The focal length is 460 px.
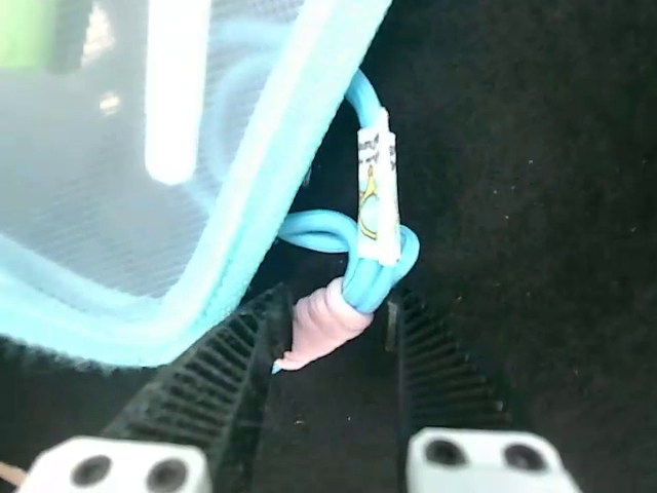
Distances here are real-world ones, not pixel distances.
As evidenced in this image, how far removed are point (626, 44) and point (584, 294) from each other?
7.8 centimetres

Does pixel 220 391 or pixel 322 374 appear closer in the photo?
pixel 220 391

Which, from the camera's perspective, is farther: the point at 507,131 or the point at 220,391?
the point at 507,131

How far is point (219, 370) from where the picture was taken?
4.15 inches

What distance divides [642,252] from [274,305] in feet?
0.395

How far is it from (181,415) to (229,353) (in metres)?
0.020

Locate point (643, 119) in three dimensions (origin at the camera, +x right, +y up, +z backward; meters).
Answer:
(0.090, 0.038, -0.137)

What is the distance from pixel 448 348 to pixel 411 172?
0.200ft

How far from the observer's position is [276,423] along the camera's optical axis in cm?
18.3

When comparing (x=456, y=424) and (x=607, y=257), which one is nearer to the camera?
(x=456, y=424)

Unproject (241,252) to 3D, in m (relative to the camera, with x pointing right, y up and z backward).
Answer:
(-0.029, -0.002, -0.138)

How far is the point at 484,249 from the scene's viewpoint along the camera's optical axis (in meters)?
0.153

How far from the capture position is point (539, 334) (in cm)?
16.5

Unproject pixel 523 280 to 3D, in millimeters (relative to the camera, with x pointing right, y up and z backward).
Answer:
(63, -11, -157)

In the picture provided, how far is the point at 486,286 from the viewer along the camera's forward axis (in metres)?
0.158

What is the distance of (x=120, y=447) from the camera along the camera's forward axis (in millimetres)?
79

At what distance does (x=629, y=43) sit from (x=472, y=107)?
0.046 m

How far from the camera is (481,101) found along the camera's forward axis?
13.6 centimetres

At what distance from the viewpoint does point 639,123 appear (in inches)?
5.42

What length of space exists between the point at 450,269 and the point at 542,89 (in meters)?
0.061

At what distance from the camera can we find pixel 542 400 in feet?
0.574
